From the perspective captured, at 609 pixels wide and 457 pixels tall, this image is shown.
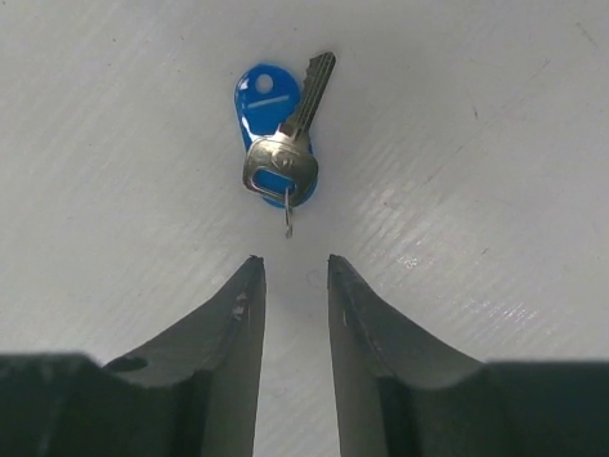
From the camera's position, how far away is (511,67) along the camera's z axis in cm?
16.5

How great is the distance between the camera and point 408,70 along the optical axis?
166mm

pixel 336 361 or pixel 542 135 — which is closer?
pixel 336 361

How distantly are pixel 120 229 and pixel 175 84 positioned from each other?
2.17 inches

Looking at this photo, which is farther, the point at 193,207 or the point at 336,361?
the point at 193,207

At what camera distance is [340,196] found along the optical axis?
0.576 feet

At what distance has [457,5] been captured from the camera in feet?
0.528

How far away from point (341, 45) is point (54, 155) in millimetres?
106

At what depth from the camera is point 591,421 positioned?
3.2 centimetres

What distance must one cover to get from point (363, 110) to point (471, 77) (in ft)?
0.123

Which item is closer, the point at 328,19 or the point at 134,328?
the point at 328,19

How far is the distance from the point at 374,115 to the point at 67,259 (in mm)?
121

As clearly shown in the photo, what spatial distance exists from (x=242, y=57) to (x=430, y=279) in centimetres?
10.2

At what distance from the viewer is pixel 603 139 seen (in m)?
0.170

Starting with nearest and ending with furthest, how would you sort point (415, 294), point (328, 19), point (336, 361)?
1. point (336, 361)
2. point (328, 19)
3. point (415, 294)

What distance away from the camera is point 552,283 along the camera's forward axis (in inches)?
7.16

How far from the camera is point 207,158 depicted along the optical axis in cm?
17.3

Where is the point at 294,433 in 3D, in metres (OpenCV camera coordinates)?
(-0.004, 0.079, 0.197)

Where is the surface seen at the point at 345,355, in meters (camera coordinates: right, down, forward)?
(0.008, 0.025, 0.101)

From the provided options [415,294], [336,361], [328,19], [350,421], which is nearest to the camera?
[350,421]

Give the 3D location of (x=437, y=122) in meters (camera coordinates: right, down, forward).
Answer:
(0.045, -0.036, 0.169)

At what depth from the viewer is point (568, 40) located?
16.3 cm

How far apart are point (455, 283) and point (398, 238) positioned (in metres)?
0.027
